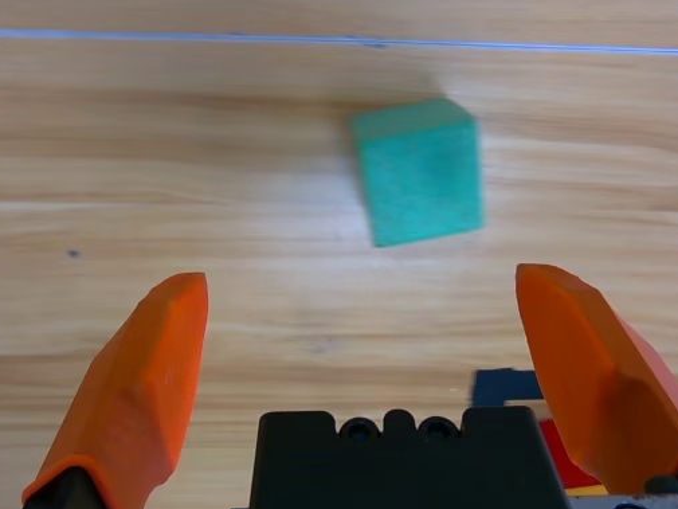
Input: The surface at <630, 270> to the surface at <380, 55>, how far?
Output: Roughly 15.4cm
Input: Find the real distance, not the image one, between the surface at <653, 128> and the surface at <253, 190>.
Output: Roughly 16.7cm
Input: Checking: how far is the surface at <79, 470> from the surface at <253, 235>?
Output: Roughly 15.5cm
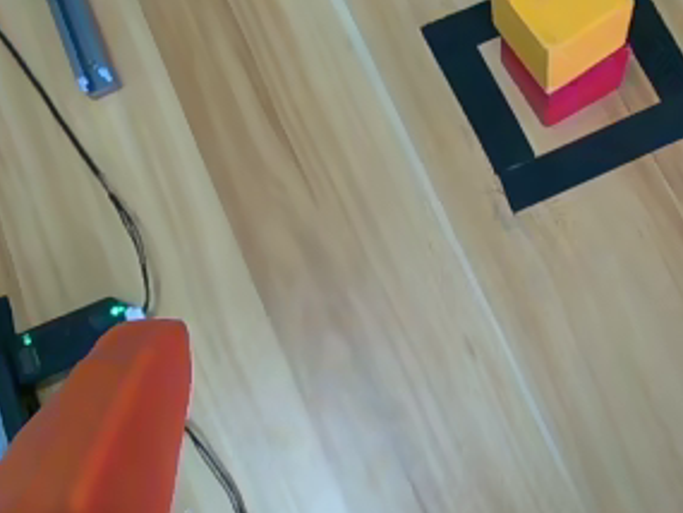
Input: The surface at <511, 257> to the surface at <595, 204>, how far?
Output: Roughly 4.4cm
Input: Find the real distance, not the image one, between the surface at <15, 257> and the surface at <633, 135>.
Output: Roughly 29.1cm
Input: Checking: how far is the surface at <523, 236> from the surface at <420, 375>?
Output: Roughly 7.7cm
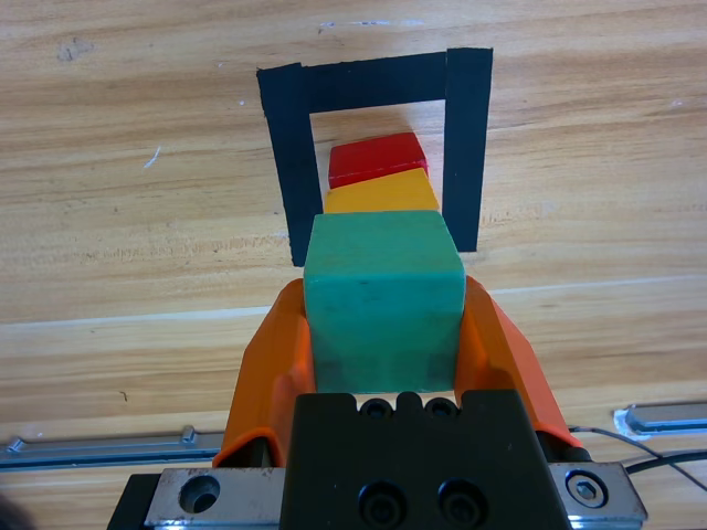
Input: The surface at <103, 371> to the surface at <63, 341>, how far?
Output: Roughly 3.2cm
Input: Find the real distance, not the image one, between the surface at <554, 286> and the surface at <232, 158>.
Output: Roughly 19.3cm
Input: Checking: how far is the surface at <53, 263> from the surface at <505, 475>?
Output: Roughly 26.6cm
